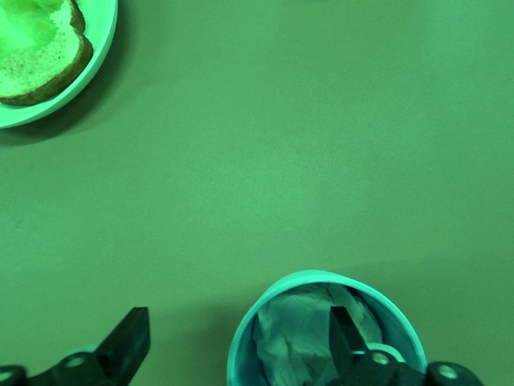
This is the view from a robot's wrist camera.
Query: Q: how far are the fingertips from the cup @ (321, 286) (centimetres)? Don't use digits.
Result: Five centimetres.
